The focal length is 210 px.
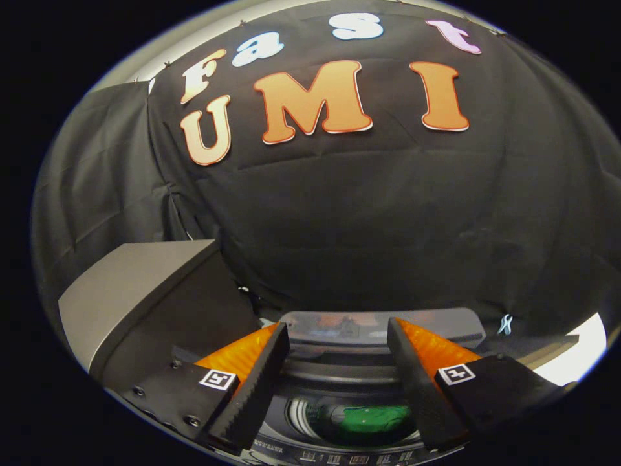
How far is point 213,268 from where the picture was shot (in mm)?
293

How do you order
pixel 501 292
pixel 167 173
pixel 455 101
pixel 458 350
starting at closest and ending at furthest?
pixel 458 350
pixel 455 101
pixel 501 292
pixel 167 173

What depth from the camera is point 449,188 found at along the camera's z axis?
584 millimetres

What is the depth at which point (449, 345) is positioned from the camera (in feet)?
0.276

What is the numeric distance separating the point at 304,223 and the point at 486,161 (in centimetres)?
74.3

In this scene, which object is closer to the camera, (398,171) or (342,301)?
(398,171)

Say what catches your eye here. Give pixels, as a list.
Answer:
- lid (383, 327)

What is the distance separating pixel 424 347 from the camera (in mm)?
89

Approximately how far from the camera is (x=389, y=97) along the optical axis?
1.648ft

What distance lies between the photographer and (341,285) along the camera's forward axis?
3.181 ft

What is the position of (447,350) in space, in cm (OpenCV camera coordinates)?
(7.2, 7.3, 7.9)

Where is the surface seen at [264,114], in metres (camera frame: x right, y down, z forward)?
(-0.185, -0.502, 0.663)

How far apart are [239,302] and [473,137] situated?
0.819 meters

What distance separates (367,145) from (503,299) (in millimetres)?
1055

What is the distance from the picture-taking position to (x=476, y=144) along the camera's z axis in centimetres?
47.2

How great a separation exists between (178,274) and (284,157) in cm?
63.3

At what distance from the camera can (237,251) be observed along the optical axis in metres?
1.122

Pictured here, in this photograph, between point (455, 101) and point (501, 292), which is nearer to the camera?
point (455, 101)
